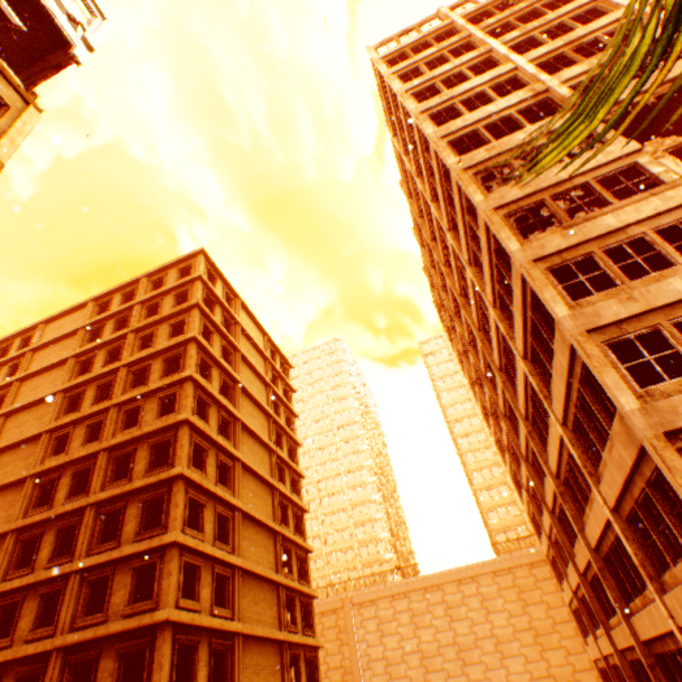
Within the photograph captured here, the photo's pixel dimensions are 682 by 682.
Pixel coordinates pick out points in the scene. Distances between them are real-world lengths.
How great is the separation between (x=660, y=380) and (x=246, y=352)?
1028 inches

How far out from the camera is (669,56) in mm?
1729

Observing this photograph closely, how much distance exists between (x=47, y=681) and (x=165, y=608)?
5.28 meters

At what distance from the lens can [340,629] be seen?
47171 millimetres

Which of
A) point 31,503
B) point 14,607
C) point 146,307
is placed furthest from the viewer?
point 146,307

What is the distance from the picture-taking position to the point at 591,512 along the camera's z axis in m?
14.3

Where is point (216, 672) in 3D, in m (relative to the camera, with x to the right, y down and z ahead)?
(-5.67, 15.06, 17.71)

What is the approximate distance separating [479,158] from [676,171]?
20.7ft

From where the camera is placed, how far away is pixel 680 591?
953 centimetres

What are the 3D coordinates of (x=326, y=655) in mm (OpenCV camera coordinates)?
(-1829, 36625, 45945)

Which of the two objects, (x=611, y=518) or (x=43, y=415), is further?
(x=43, y=415)

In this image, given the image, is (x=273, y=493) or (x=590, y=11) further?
(x=273, y=493)

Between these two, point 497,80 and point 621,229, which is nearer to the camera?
point 621,229

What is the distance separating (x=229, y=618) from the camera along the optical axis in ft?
61.0

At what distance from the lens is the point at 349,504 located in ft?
216

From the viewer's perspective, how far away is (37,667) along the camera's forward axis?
15434 millimetres

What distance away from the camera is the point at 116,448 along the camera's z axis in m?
21.7

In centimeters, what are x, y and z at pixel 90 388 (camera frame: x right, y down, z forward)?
(-1612, 312, 2597)

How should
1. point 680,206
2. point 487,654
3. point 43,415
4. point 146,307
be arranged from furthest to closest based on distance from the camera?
point 487,654 > point 146,307 > point 43,415 > point 680,206

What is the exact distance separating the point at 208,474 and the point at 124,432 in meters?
5.36

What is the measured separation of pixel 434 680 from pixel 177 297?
45.6 meters

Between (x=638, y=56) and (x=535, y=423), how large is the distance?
20.2 m

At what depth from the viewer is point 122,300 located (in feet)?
103
